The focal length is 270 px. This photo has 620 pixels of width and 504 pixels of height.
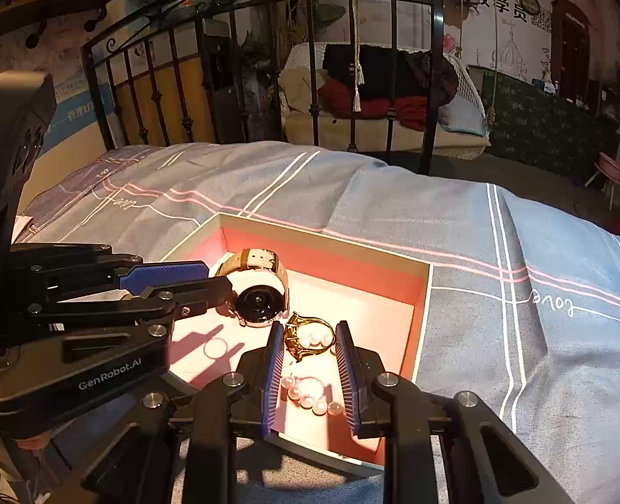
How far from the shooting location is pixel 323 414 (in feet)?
0.487

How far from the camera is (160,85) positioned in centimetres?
69.9

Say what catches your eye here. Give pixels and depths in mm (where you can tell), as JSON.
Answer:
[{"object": "gold ring", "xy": [309, 333]}, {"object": "watch", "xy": [257, 294], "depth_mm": 190}]

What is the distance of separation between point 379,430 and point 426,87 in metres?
1.523

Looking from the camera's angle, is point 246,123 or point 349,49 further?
point 349,49

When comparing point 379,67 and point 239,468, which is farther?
point 379,67

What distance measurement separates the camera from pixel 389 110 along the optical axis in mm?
673

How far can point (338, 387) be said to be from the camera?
0.163 m

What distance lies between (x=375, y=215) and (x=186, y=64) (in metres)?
0.823

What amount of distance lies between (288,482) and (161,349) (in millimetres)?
110

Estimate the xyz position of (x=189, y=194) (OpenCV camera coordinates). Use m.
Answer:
(-0.170, -0.083, 0.346)

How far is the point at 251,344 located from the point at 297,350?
1.56 inches

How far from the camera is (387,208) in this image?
31.9 centimetres

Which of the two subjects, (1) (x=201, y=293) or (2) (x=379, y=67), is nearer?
(1) (x=201, y=293)

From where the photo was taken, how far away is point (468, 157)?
1.144 m

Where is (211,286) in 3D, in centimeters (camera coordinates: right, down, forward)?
(-5.4, 1.9, 14.0)

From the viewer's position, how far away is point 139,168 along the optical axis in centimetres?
47.1

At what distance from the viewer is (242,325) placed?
0.671ft
